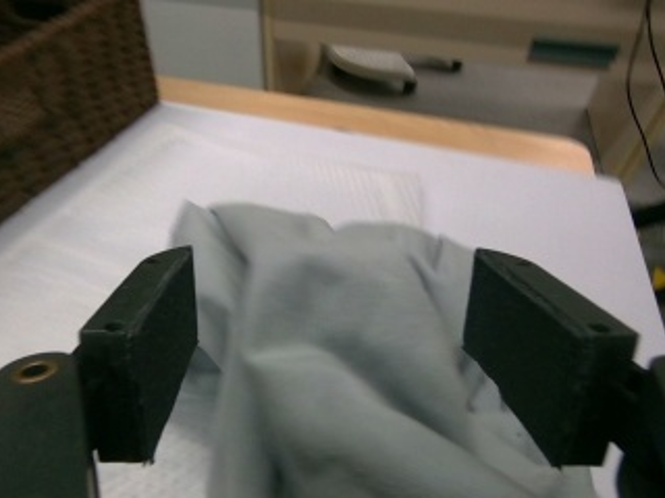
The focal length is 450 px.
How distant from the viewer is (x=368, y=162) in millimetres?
404

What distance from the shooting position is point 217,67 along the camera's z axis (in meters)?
1.531

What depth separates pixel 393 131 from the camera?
1.562 feet

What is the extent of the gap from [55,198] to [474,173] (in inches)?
13.79

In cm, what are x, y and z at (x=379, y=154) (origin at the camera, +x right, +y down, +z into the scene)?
(4.1, -8.6, 41.5)

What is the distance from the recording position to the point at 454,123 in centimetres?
49.6

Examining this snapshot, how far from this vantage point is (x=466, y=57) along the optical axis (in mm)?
1325

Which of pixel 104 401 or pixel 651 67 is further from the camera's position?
pixel 651 67

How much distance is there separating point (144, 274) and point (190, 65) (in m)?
1.684

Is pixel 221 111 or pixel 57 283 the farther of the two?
pixel 221 111

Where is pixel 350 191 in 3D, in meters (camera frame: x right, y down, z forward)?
(0.013, -0.046, 0.370)

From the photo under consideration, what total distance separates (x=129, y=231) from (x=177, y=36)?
1434 millimetres

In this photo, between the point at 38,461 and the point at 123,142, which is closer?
the point at 38,461

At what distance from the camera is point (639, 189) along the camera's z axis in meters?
1.399

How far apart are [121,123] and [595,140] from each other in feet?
5.207

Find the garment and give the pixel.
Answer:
(341,312)

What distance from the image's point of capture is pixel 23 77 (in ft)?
1.003

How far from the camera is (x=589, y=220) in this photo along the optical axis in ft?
1.179
